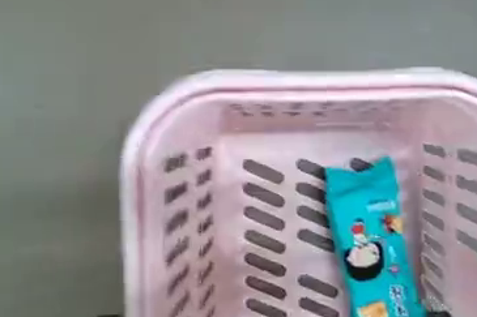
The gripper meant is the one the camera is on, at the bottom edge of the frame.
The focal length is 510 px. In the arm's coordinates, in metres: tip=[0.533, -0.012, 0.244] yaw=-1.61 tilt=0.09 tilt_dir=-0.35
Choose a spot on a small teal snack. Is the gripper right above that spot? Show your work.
Small teal snack: at (362, 198)
Going straight down, the gripper lands at: (289, 201)
Gap right in the image ≈ 0.054 m
Gap up in the image ≈ 0.005 m
Image right, in the arm's axes = (cos(yaw), sin(yaw)) = (cos(-1.61), sin(-1.61)) = (-0.039, -0.999)
Image up, in the arm's axes = (-sin(yaw), cos(yaw)) = (0.999, -0.039)
Move = gap right × image right + gap up × image up = 0.054 × (-0.039, -0.999) + 0.005 × (0.999, -0.039) = (0.003, -0.054) m
New position = tip + move = (0.533, -0.012) + (0.003, -0.054) = (0.536, -0.066) m
Distance to move = √(0.003² + (-0.054)²) = 0.054 m
Lined up (within 0.02 m)? 0.054 ≥ 0.02, so no
